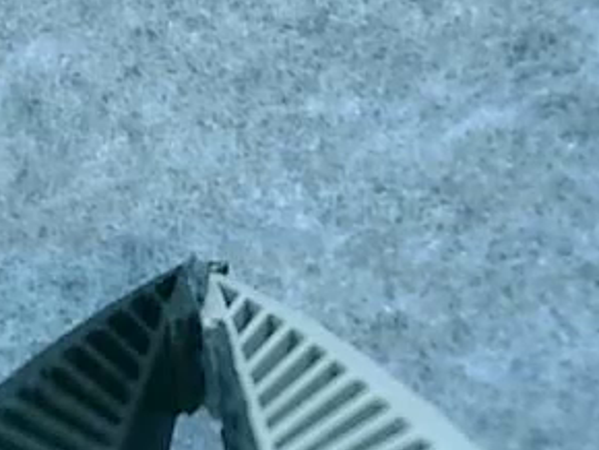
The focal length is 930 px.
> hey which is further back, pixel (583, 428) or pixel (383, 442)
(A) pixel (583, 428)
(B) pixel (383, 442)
A
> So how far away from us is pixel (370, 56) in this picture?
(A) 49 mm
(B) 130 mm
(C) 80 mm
B
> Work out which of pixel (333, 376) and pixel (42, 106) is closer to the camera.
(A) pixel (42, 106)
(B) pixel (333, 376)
B
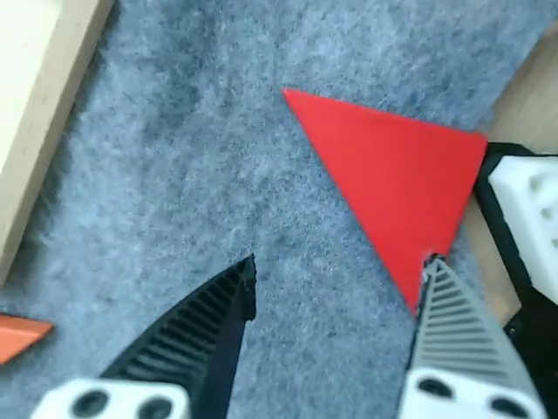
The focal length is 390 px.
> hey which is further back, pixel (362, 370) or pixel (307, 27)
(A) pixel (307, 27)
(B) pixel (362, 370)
B
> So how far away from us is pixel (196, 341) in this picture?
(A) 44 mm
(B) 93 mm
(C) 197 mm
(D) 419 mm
B
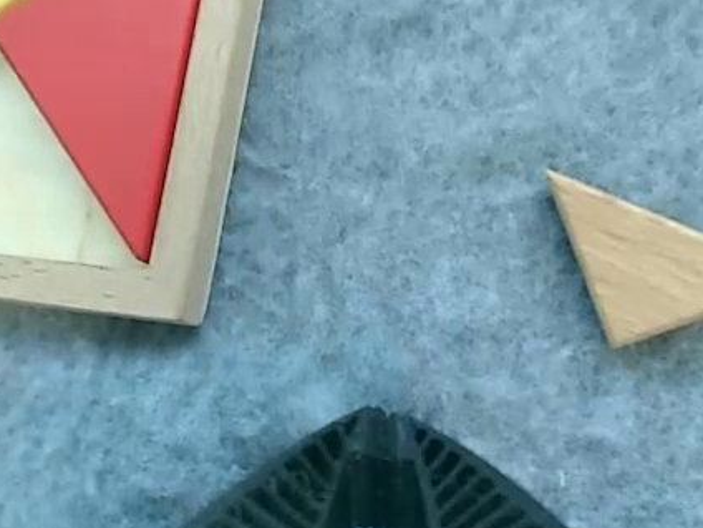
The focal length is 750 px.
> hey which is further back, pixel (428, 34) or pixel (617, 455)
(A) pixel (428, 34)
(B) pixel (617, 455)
A
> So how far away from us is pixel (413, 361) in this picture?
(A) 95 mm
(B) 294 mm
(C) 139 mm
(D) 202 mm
C
